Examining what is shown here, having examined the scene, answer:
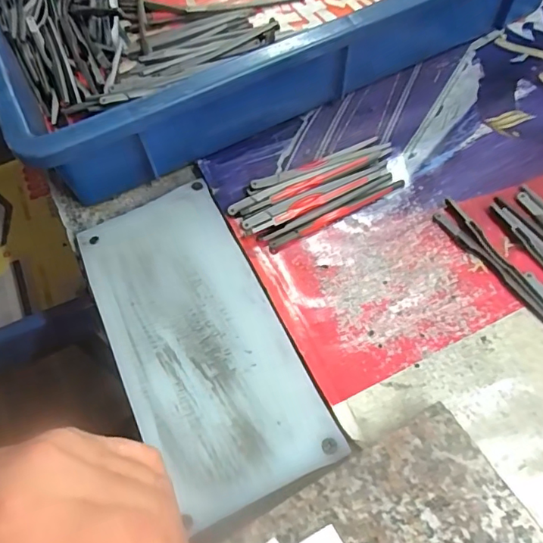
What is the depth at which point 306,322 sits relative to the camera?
30.4 centimetres

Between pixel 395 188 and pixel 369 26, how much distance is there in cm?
10.5

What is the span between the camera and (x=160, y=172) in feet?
1.17

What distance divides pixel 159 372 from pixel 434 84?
0.29 metres

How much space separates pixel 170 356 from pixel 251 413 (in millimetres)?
57

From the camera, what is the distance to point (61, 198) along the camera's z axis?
14.28 inches

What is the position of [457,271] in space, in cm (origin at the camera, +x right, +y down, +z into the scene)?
(11.4, 0.0, 31.6)

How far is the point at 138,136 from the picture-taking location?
30.5 cm

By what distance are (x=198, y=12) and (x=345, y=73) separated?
6.41 inches

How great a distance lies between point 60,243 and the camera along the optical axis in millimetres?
559

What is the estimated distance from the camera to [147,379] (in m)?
0.29

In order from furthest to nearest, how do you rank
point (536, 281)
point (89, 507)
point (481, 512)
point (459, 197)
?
point (459, 197)
point (536, 281)
point (481, 512)
point (89, 507)

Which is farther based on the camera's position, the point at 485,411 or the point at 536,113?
the point at 536,113

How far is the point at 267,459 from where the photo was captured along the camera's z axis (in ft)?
0.86

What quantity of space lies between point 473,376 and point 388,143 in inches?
6.76

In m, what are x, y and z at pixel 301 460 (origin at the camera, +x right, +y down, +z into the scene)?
(0.015, 0.096, 0.262)

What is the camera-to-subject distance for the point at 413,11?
0.33 m

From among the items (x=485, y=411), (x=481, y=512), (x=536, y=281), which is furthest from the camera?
(x=536, y=281)

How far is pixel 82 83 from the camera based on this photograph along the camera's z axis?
0.40 meters

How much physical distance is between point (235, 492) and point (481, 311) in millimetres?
172

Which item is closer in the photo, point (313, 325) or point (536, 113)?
point (313, 325)

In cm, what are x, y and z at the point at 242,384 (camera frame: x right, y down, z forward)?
(-1.6, 6.2, 28.2)

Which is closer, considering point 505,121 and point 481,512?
point 481,512
